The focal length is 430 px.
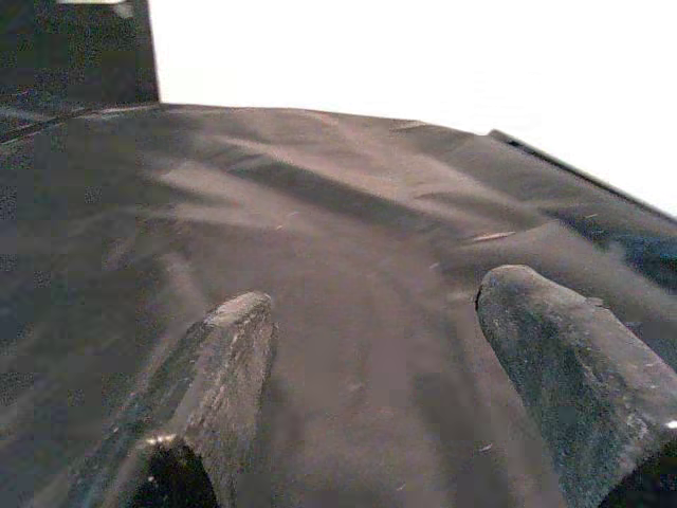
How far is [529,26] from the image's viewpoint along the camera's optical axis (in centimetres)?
51.1

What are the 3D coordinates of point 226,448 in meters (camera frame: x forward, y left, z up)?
(0.070, 0.018, -0.032)

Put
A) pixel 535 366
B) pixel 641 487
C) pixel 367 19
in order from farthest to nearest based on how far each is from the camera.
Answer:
pixel 367 19 > pixel 535 366 > pixel 641 487

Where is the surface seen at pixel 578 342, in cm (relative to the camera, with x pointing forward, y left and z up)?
(6.6, -3.6, -1.4)

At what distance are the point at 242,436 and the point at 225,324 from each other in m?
0.021

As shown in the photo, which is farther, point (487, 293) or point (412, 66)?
point (412, 66)

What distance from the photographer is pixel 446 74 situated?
1.748 feet

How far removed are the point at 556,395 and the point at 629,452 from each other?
15 millimetres

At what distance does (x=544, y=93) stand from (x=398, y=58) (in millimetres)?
188

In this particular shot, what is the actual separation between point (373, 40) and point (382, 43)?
0.43 inches

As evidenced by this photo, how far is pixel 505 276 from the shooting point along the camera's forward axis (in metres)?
0.094

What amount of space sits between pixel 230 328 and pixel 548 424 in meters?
0.058

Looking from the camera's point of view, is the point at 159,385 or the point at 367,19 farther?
the point at 367,19

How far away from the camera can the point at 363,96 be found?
1.791ft

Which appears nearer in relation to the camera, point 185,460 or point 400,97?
point 185,460

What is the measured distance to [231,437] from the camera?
72mm

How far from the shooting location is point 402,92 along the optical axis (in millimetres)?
542

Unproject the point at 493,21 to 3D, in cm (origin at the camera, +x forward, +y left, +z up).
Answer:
(51.0, -18.0, 27.3)

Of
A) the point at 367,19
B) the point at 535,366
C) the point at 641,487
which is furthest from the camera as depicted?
the point at 367,19

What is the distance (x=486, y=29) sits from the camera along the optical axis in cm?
51.3

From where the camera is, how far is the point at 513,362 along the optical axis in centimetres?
8.9

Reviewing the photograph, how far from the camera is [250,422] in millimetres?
84
